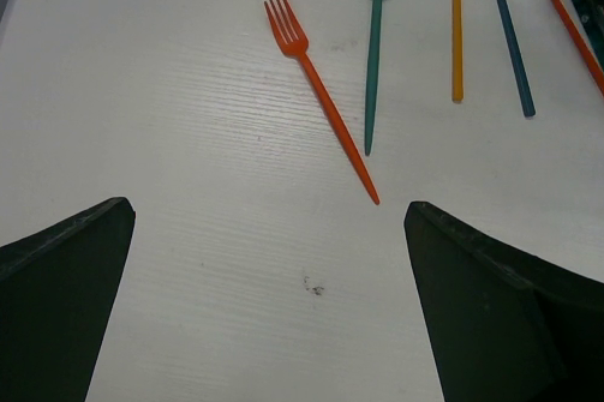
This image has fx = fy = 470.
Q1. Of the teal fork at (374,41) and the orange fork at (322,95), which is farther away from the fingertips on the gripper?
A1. teal fork

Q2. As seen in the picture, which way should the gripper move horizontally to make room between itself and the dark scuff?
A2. left

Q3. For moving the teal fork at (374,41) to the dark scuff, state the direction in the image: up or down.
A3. down

